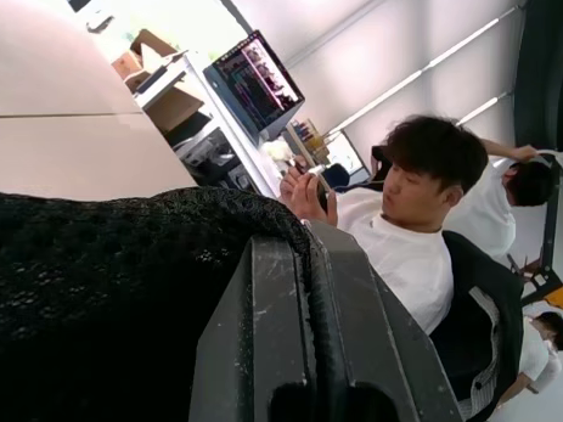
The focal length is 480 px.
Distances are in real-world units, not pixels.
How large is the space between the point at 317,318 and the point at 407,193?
35.89 inches

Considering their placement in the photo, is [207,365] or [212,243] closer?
[207,365]

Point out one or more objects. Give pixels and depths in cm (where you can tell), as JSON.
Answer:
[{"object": "monitor", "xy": [253, 82]}, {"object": "seated person", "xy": [406, 218], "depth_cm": 97.0}]

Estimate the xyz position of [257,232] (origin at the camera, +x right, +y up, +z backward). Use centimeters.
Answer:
(-0.4, -0.4, -8.5)

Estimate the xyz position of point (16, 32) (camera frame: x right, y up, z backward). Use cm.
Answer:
(-26.5, 17.9, -45.6)

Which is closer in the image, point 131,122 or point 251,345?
point 251,345

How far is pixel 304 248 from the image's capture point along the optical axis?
0.270 feet

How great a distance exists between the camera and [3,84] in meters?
0.377

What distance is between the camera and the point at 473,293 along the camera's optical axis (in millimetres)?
963

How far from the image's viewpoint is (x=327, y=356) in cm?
6.3

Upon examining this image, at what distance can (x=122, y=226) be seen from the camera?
8.6 centimetres

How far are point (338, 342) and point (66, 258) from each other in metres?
0.048

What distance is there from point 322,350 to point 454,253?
1017mm

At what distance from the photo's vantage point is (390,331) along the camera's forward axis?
0.220 feet

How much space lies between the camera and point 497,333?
0.944 m

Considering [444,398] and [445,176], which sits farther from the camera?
[445,176]

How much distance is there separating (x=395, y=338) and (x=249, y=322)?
2.0 cm

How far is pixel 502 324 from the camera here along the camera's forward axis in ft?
3.115
